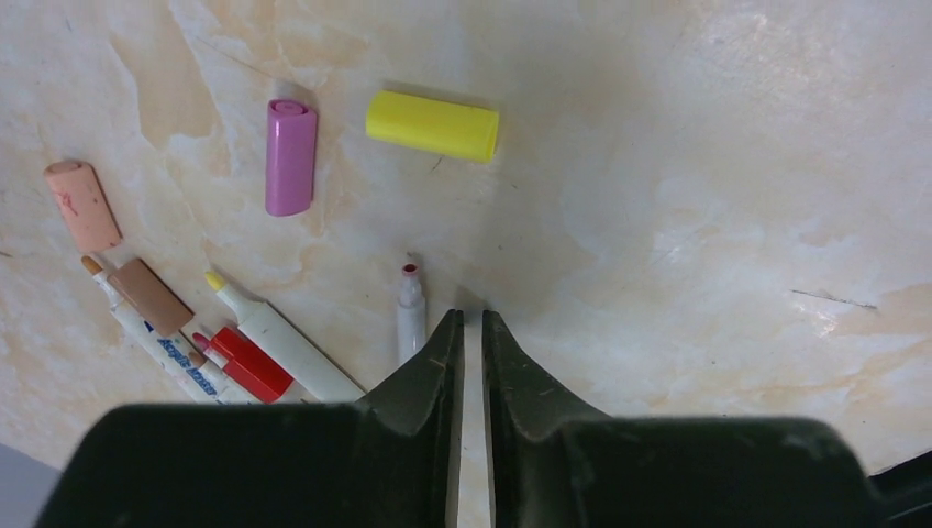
with the gripper stationary, does the red pen cap near (254, 371) need to move left to line up with it? (yes/no)
no

The red pen cap near (254, 371) remains still. In the picture, must the yellow cap near (451, 129) travel down or up to get to it?
down

Destination is the yellow cap near (451, 129). Moving the red pen cap near (254, 371) there: closer to the camera or farther from the camera?
closer

Determine if the red pen cap near (254, 371) sits right or left of the yellow cap near (451, 129) in the picture.
left

